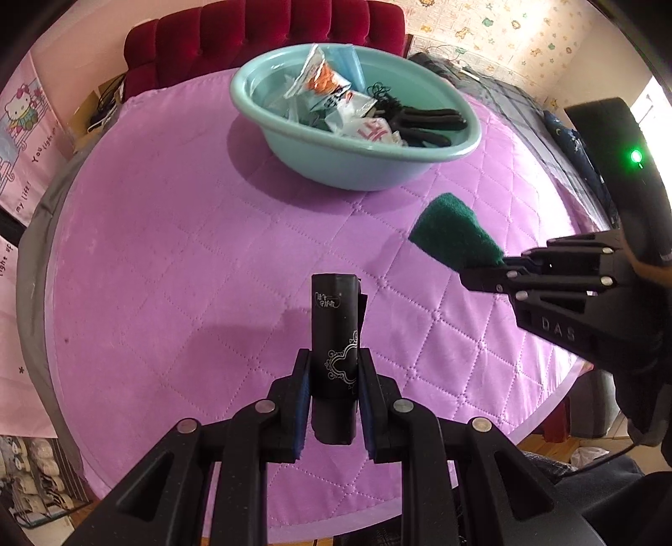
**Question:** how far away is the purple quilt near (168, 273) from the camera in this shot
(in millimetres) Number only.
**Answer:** 205

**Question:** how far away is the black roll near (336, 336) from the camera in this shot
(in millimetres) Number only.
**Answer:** 102

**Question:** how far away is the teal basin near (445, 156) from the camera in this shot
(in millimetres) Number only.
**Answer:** 169

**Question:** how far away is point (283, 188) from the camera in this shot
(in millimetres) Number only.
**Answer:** 251

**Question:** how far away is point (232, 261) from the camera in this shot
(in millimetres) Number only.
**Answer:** 219

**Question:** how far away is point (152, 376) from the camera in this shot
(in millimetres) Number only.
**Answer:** 176

